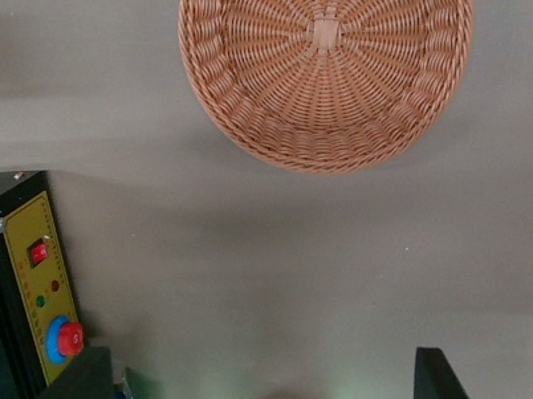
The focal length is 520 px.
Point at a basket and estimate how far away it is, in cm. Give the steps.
Pixel: (326, 11)
Endpoints: (179, 19), (471, 19)
Span in pixels = 471 - 179 = 292 px
True span ≈ 28.9 cm
Distance from the camera = focal length × true span / span in pixels = 520 × 28.9 / 292 = 51.5 cm
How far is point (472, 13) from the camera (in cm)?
50.4
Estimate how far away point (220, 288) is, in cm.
68.0
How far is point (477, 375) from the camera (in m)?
0.710
